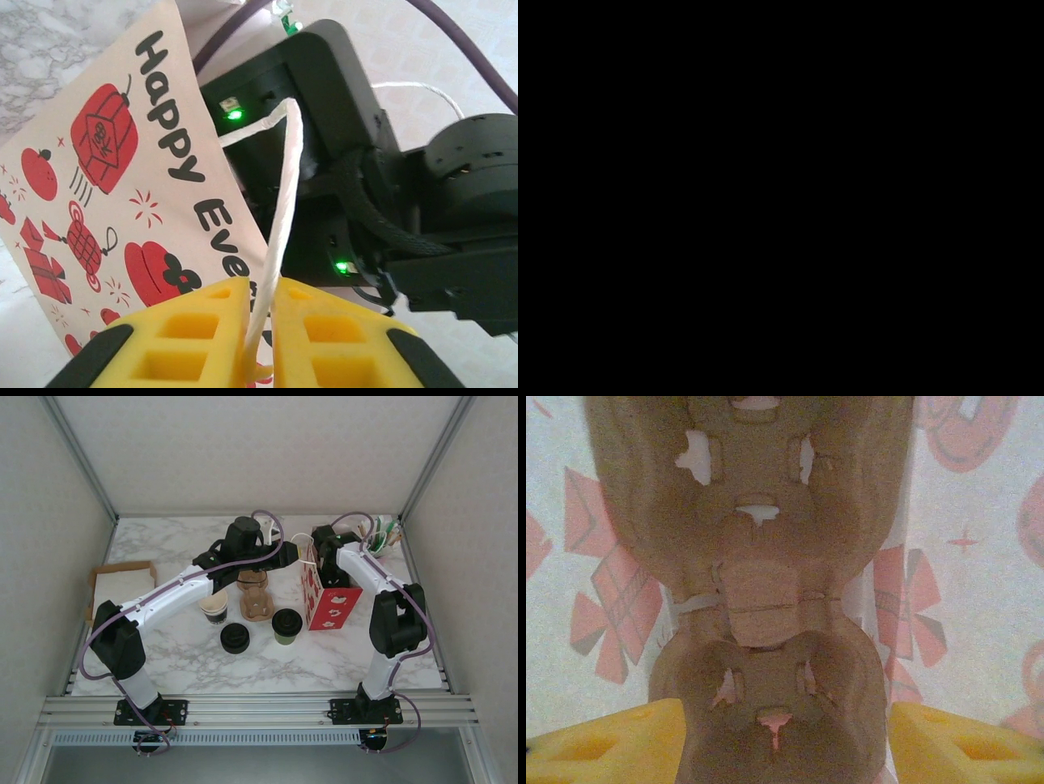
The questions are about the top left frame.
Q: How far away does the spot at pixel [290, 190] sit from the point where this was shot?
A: Around 0.088 meters
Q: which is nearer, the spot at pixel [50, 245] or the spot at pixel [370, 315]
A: The spot at pixel [370, 315]
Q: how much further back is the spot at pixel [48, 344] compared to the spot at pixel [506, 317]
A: Around 0.179 meters
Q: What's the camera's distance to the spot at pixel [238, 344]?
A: Around 0.063 meters
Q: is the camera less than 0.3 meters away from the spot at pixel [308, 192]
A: Yes
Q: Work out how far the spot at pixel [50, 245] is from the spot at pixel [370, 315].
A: Around 0.248 meters
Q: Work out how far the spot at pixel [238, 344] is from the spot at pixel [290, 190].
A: Around 0.041 meters
